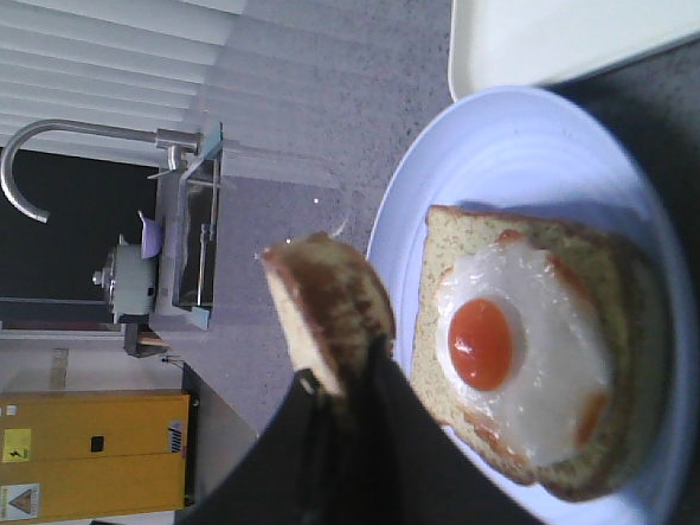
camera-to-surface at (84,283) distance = 1923 millimetres
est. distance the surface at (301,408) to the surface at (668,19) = 202 millimetres
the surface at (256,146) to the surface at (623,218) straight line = 633 millimetres
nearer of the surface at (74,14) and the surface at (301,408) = The surface at (301,408)
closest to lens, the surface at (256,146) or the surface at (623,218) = The surface at (623,218)
